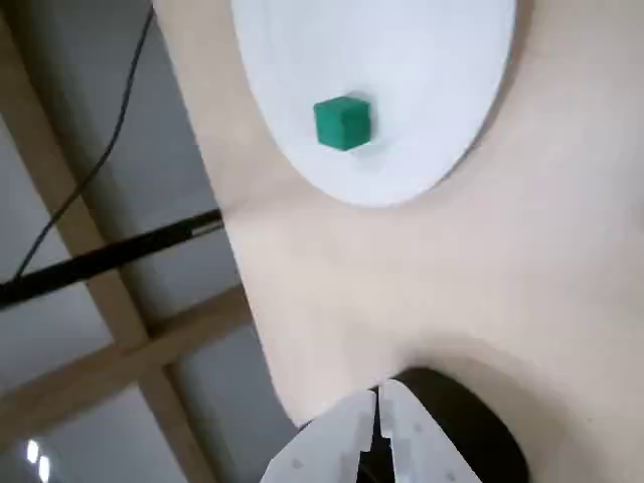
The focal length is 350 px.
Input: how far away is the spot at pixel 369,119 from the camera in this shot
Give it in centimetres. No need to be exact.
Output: Depth: 16 centimetres.
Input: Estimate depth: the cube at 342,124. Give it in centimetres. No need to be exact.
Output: The depth is 15 centimetres.
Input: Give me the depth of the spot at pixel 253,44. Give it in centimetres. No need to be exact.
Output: Roughly 19 centimetres from the viewpoint.
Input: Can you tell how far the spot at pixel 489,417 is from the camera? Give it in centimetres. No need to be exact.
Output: It's about 18 centimetres away.
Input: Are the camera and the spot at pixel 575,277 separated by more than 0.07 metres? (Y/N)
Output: Y.
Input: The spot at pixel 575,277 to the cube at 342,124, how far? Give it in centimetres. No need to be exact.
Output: 11 centimetres
